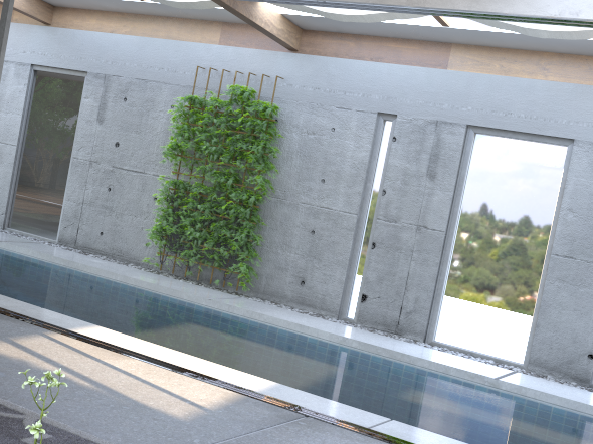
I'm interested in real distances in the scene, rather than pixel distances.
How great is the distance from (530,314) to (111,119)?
626 centimetres

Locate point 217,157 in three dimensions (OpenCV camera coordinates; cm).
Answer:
(-99, -81, 1116)

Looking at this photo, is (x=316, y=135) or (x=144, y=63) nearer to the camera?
(x=316, y=135)

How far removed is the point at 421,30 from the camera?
987 cm

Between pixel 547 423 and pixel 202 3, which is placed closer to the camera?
pixel 547 423

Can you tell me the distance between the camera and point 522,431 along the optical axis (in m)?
6.91

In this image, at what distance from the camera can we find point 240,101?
11.1 m

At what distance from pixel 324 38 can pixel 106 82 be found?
3.35 metres

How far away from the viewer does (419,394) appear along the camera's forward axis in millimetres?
7559

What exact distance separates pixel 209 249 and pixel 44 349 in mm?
5134

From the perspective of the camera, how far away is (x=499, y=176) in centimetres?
974

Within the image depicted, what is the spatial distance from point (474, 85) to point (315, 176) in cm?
218

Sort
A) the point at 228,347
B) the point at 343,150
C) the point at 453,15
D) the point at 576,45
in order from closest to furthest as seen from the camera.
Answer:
the point at 453,15, the point at 228,347, the point at 576,45, the point at 343,150

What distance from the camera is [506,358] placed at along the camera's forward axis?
9598 mm

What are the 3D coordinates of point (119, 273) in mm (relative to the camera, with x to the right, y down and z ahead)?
(-2167, 633, 10877)

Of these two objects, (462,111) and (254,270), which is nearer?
(462,111)

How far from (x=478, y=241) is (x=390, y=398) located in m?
3.15

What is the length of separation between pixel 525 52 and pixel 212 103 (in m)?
3.83

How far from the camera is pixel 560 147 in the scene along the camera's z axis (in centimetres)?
945

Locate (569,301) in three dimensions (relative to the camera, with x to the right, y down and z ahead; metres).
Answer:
(2.83, 0.83, 9.24)

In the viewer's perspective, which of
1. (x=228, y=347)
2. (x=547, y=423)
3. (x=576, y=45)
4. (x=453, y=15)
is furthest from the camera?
(x=576, y=45)

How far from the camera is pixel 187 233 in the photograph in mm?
11197

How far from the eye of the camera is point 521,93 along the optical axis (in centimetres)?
961
